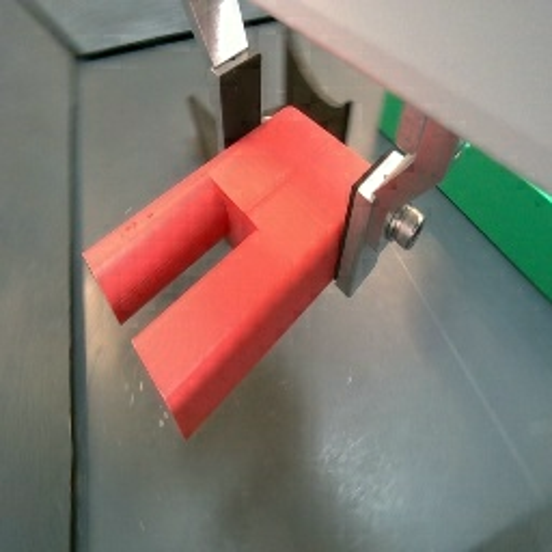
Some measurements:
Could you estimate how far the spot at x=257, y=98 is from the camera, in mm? approximately 166 mm
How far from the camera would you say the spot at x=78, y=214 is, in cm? approximately 30.2 cm
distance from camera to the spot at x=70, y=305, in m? approximately 0.242 m
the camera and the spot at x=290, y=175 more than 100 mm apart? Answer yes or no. yes
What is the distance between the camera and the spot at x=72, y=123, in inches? approximately 14.1 in
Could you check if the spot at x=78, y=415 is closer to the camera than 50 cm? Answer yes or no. yes
